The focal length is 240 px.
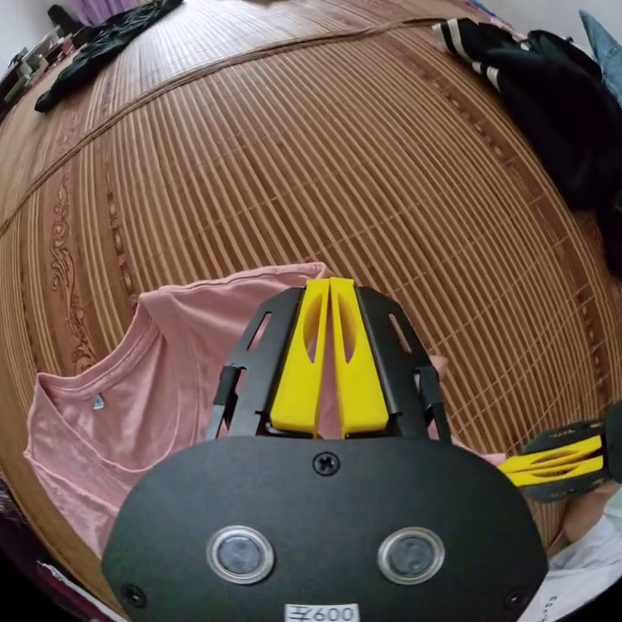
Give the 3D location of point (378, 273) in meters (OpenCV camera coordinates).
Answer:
(0.067, -0.037, 0.233)

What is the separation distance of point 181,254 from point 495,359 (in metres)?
0.369

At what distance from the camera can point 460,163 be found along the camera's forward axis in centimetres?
24.1

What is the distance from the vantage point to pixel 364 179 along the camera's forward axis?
0.239m

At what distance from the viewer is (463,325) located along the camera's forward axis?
0.757ft

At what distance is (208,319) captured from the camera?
0.679 ft

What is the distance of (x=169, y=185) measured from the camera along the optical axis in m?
0.234

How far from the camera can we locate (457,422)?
224mm

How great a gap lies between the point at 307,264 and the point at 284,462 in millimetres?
194

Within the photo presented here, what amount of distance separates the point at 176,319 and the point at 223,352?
0.174ft

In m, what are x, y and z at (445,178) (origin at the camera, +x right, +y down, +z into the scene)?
(0.167, -0.160, 0.239)

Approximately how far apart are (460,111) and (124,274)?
51.6cm

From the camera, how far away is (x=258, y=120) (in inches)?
9.43

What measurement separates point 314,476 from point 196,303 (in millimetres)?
193

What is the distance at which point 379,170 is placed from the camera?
0.239m

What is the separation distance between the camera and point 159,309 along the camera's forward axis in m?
0.200

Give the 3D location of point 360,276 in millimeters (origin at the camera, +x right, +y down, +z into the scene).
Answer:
(48, -34, 232)
